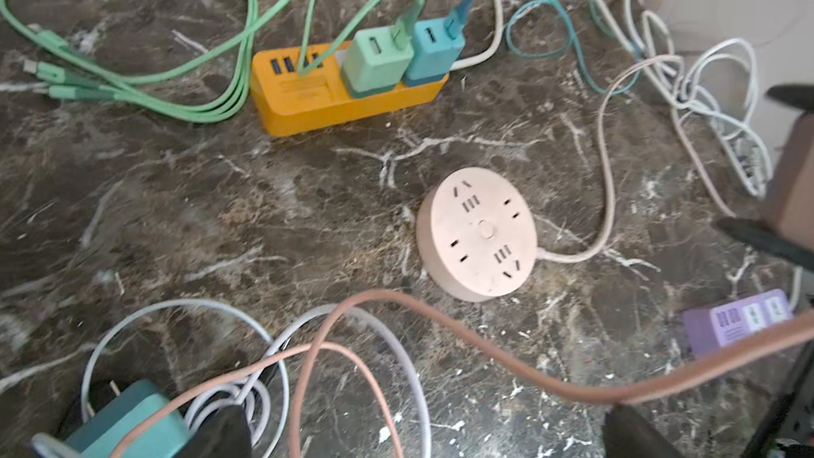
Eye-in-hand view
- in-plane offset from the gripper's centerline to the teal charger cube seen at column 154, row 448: left by 0.127 metres, then down by 0.093 metres
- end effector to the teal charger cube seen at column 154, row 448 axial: 0.058 metres
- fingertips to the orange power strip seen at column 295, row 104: 0.239 metres
